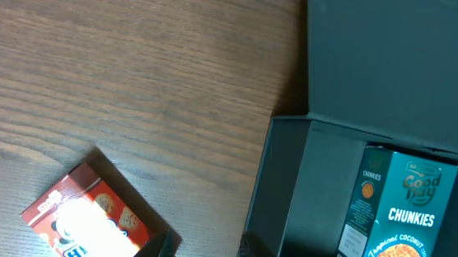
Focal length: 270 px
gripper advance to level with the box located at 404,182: 0.154m
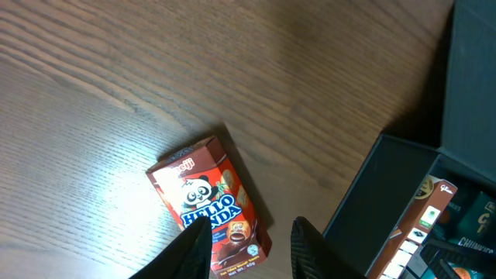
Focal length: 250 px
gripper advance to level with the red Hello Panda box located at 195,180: 0.127m
